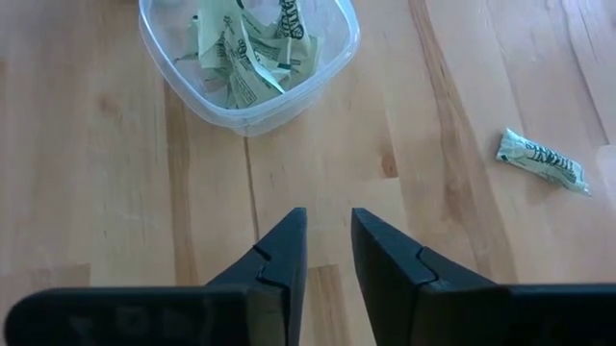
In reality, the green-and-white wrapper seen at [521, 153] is 1.7 cm wide.
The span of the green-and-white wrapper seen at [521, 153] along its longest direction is 5.2 cm.
